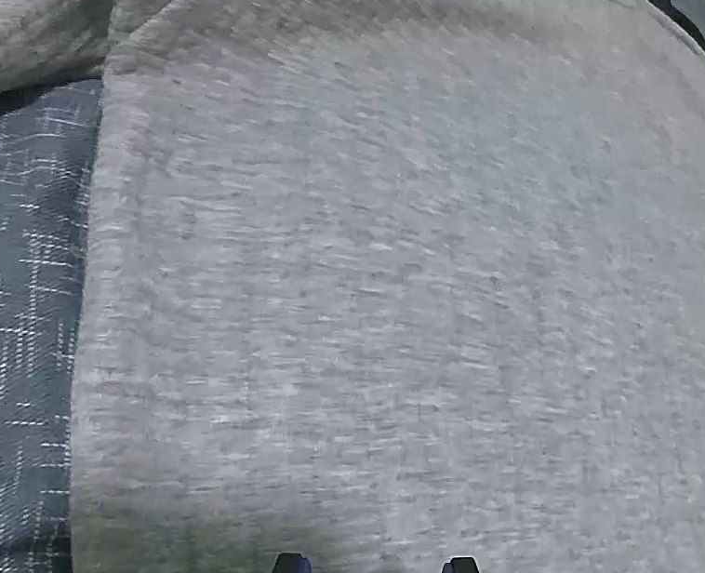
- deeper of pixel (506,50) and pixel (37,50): Pixel (506,50).
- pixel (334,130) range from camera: 22cm.
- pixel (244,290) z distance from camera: 18cm.
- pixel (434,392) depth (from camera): 18cm.
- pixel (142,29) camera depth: 20cm.
